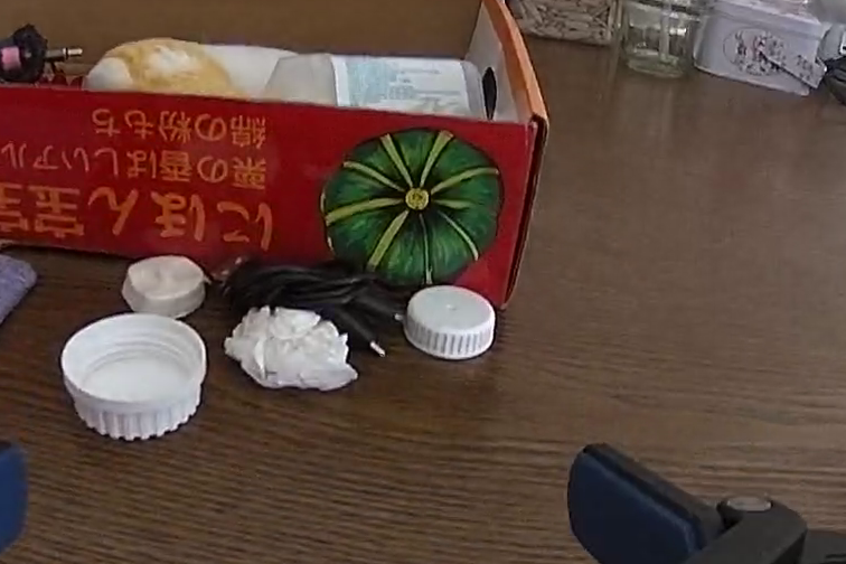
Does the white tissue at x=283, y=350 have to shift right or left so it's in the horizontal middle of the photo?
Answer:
right
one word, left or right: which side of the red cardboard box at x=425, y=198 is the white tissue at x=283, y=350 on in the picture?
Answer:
left
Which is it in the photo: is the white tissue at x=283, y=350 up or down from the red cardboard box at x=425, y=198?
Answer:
down
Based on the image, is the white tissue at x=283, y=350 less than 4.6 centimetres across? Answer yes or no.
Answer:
yes
